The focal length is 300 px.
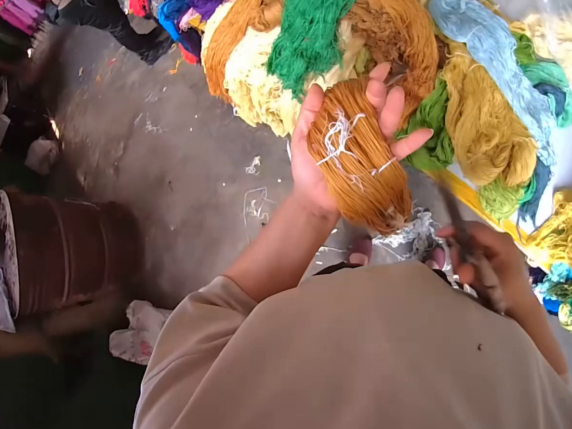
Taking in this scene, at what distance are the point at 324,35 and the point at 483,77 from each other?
36.3 cm

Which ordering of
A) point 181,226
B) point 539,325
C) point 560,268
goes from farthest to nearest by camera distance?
point 181,226 → point 560,268 → point 539,325

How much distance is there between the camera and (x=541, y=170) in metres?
0.50

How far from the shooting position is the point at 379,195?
0.28 meters

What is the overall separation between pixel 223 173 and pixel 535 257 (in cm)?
143.2

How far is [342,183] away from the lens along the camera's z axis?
269 millimetres

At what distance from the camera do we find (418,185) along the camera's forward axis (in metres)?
1.24

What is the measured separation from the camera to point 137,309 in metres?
1.45

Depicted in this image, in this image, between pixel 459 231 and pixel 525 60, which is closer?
pixel 459 231

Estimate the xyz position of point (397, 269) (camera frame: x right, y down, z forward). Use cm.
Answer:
(11.3, 5.7, 28.7)

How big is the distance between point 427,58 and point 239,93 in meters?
0.51

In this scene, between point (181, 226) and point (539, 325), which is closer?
point (539, 325)

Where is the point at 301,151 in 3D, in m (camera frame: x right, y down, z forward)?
(0.015, -0.064, 0.299)

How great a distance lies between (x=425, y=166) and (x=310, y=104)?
0.47 metres

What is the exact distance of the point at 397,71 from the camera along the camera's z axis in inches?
25.74

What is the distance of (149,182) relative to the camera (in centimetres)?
167.3

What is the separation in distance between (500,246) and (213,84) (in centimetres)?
82.5

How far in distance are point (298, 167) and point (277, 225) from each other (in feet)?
0.23

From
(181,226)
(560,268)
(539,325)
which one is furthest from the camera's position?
(181,226)

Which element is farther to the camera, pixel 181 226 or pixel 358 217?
pixel 181 226

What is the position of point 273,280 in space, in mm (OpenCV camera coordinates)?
(-17, 78, 350)

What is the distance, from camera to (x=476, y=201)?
615 millimetres

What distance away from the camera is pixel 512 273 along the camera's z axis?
0.800ft
